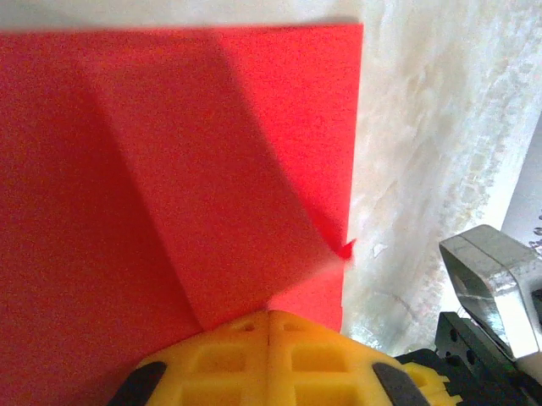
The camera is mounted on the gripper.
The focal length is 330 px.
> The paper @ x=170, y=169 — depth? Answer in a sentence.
The distance between the lens and the paper @ x=170, y=169 is 5.9 cm.
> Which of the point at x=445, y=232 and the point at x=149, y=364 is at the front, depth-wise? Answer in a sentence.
Comparing the point at x=445, y=232 with the point at x=149, y=364, the nearer to the camera is the point at x=149, y=364.
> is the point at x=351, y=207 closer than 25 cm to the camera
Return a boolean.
true
